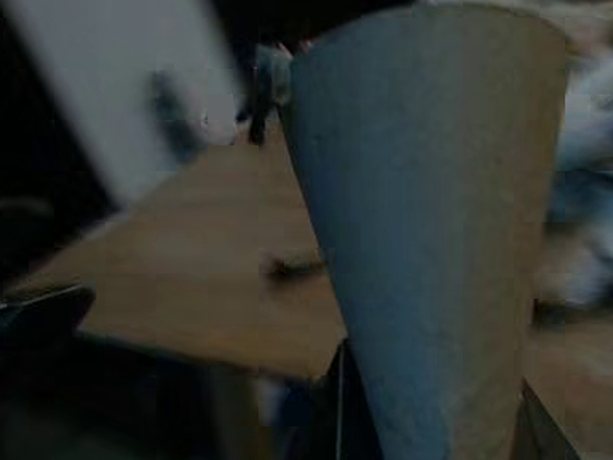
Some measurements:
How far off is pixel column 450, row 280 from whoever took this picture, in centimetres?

6.5 centimetres

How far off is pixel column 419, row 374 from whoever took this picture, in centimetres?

6.5 centimetres

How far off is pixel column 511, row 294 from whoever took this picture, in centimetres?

6.7 centimetres

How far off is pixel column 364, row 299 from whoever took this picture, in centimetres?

6.9 centimetres

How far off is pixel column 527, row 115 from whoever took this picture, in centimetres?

6.8 centimetres

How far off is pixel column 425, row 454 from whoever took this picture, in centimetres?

6.3 centimetres

